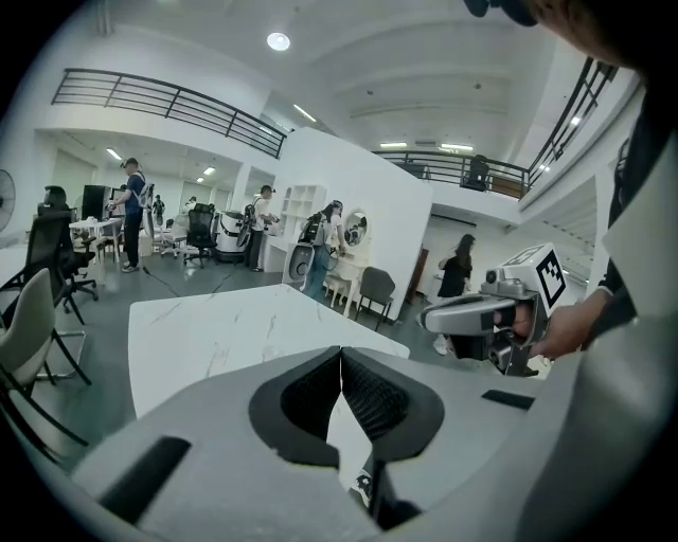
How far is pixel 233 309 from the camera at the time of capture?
50.5 centimetres

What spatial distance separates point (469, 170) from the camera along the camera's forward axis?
2761 mm

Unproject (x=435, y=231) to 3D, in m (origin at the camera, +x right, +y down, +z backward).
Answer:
(2.623, -1.012, -3.877)

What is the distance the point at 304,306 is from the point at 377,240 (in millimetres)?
1968

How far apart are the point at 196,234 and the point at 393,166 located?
3.730m

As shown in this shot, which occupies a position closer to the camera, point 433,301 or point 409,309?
point 409,309

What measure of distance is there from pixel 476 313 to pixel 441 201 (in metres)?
3.911

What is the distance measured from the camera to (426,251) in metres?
3.272

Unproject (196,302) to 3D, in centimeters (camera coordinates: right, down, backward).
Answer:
(-51.2, 12.1, -46.0)

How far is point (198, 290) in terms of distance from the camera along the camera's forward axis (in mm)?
1729

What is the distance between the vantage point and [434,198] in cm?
310.5

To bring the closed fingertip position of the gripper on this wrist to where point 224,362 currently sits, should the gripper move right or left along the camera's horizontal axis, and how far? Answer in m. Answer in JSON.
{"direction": "left", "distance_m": 0.274}

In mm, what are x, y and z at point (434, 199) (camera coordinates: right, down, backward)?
(2156, -1555, -3112)

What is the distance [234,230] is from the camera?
2952 mm

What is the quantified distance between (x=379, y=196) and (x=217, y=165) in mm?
4657

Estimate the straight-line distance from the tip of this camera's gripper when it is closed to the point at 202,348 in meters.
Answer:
0.421

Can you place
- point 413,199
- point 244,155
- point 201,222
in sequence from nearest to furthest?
1. point 413,199
2. point 201,222
3. point 244,155

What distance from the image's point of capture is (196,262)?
2562 millimetres

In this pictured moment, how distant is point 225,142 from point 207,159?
2.659 feet

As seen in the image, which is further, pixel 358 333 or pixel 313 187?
pixel 313 187

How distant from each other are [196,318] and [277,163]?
4.845m

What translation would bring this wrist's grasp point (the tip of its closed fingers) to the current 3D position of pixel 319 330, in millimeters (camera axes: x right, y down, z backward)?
(-76, 167, -433)

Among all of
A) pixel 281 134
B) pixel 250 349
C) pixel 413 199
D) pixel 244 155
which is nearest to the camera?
pixel 250 349

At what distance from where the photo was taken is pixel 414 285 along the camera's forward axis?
11.104 feet

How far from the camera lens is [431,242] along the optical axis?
13.068 ft

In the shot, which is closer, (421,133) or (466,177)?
(466,177)

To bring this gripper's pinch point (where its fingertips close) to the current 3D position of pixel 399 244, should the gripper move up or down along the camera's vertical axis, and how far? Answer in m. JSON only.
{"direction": "up", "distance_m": 0.414}
